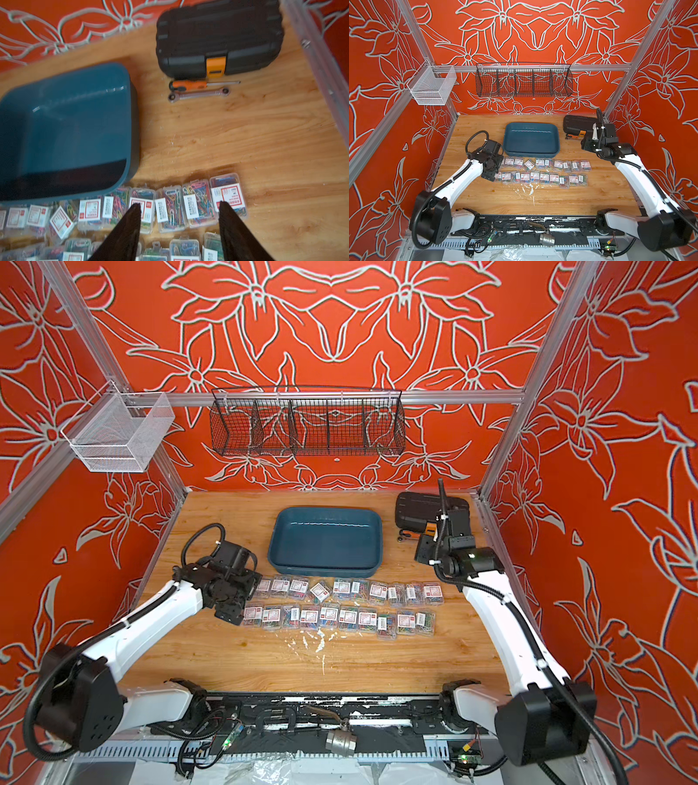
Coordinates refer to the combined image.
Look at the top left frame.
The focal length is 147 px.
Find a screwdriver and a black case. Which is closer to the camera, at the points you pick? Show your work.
Screwdriver: at (202, 84), depth ≈ 32.3 cm
Black case: at (218, 38), depth ≈ 28.1 cm
Comparison: 28.1 < 32.3
Answer: black case
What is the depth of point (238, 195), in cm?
24.8
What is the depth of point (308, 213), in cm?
24.3
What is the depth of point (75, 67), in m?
0.433
